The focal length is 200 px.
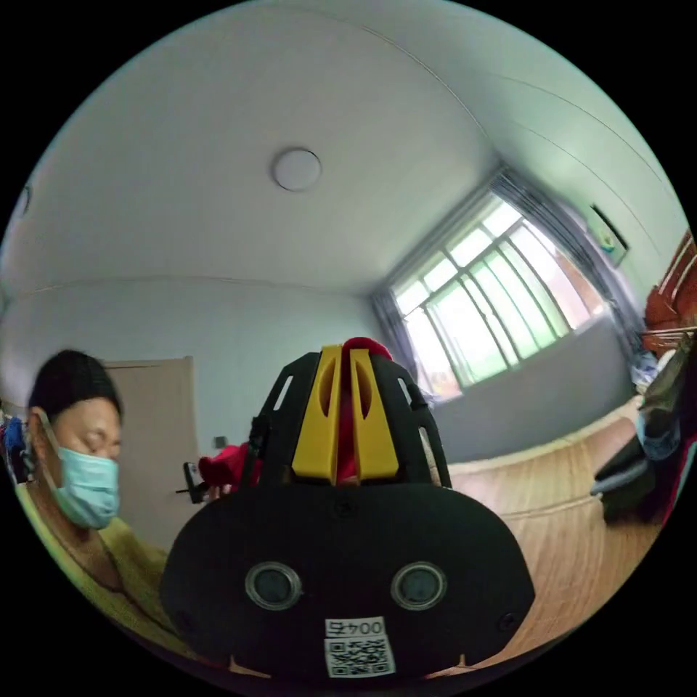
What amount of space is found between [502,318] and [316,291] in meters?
2.923

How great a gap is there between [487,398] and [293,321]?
9.669ft

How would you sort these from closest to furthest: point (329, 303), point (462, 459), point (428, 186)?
point (428, 186) → point (462, 459) → point (329, 303)

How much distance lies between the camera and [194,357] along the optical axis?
80.62 inches

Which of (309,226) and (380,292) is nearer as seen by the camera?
(309,226)

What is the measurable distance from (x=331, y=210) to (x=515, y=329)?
2.719 meters

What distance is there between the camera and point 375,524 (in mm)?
40

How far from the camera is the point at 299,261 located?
8.936 ft

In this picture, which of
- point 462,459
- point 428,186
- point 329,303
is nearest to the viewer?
point 428,186

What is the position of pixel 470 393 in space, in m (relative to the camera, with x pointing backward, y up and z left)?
(-2.455, -0.557, -1.701)

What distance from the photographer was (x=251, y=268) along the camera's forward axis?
2558mm

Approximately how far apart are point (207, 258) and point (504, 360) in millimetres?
4107

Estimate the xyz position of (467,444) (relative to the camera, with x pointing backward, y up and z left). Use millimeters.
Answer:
(-2368, -1279, -1687)

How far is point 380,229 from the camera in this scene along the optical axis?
246.3 centimetres

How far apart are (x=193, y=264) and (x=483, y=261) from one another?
13.255 feet

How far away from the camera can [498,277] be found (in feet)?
7.144

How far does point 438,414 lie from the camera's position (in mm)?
2795

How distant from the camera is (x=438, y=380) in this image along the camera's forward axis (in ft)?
9.800

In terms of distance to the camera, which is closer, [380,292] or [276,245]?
[276,245]

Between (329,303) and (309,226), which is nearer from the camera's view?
(309,226)

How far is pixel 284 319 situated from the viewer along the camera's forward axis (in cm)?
289.1

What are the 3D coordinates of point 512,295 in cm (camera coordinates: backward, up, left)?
(-204.3, 74.6, -213.5)

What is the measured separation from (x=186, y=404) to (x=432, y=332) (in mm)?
3555
